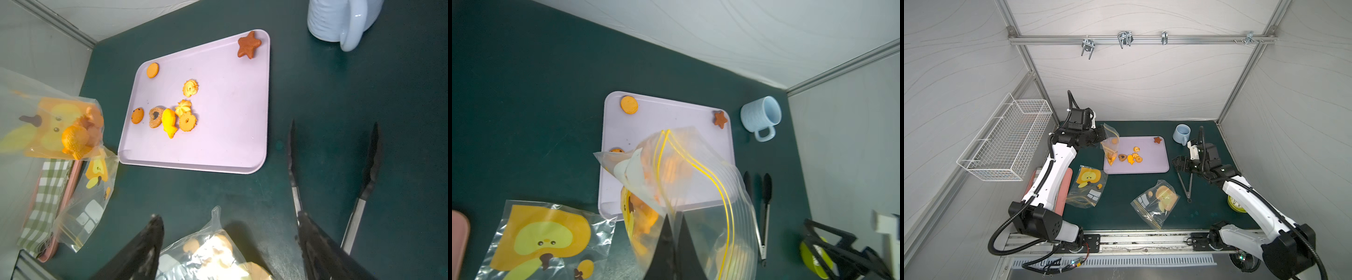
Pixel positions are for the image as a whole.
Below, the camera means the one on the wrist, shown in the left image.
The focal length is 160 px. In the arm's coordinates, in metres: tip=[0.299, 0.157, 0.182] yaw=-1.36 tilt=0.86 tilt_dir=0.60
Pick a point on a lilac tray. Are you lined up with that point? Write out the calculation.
Lilac tray: at (230, 109)
Going straight down, the gripper lands at: (274, 205)
Gap right in the picture: about -0.073 m
Gap up in the picture: about 0.164 m
Picture right, in the arm's axes = (cos(yaw), sin(yaw)) = (cos(-1.36), sin(-1.36)) = (0.209, -0.978)
Picture up, in the arm's axes = (-sin(yaw), cos(yaw)) = (0.978, 0.209)
Move = gap right * picture right + gap up * picture up = -0.073 * (0.209, -0.978) + 0.164 * (0.978, 0.209) = (0.145, 0.106) m
Target = tip + move = (0.299, 0.157) + (0.145, 0.106) = (0.444, 0.263) m
Distance to move = sqrt(0.145^2 + 0.106^2) = 0.180 m
Lined up (within 0.02 m)? 0.180 >= 0.02, so no
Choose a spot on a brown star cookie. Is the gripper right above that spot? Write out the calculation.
Brown star cookie: at (248, 45)
Going straight down, the gripper lands at: (274, 205)
Gap right in the picture: about -0.028 m
Gap up in the picture: about 0.282 m
Picture right, in the arm's axes = (cos(yaw), sin(yaw)) = (cos(-1.36), sin(-1.36)) = (0.209, -0.978)
Picture up, in the arm's axes = (-sin(yaw), cos(yaw)) = (0.978, 0.209)
Move = gap right * picture right + gap up * picture up = -0.028 * (0.209, -0.978) + 0.282 * (0.978, 0.209) = (0.270, 0.086) m
Target = tip + move = (0.299, 0.157) + (0.270, 0.086) = (0.569, 0.243) m
Distance to move = sqrt(0.270^2 + 0.086^2) = 0.283 m
Lined up (within 0.02 m)? 0.283 >= 0.02, so no
